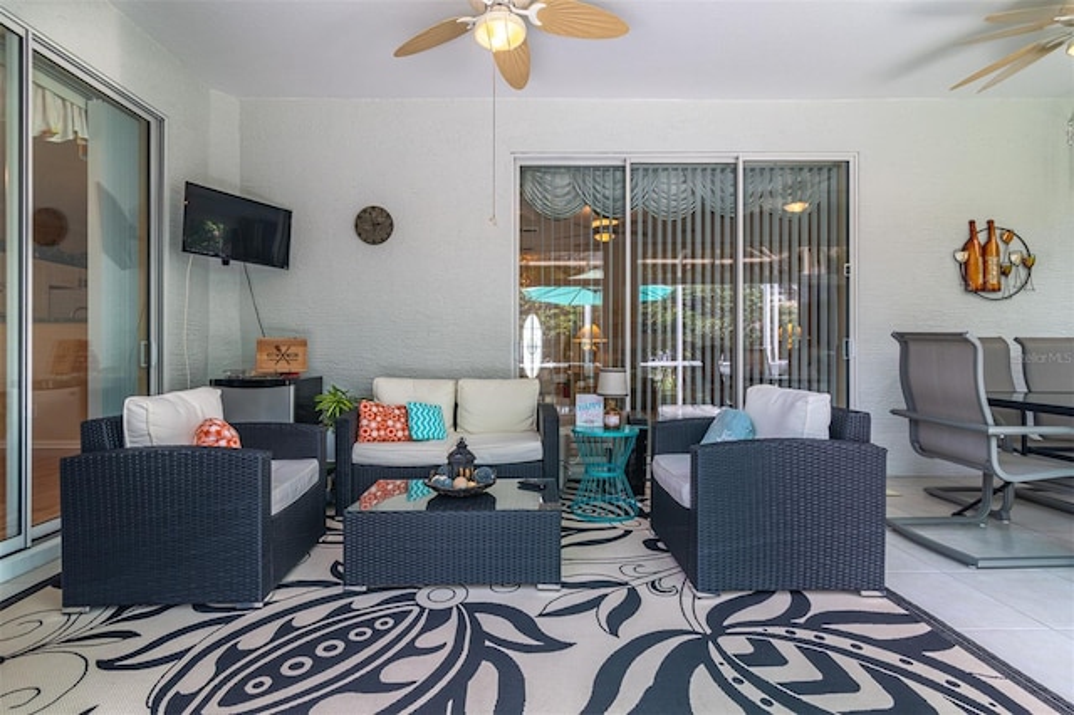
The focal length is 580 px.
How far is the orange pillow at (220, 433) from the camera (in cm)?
265.2
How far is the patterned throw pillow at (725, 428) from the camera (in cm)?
293.0
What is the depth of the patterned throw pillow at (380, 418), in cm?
372.9
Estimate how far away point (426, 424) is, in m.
3.803
